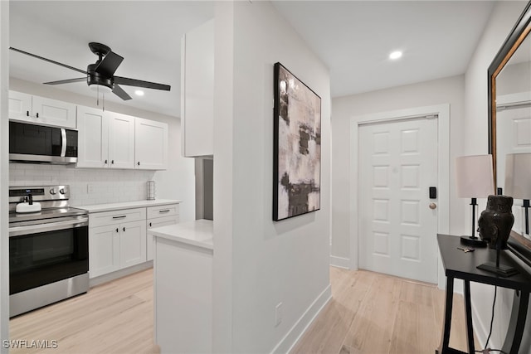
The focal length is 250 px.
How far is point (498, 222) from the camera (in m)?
1.201
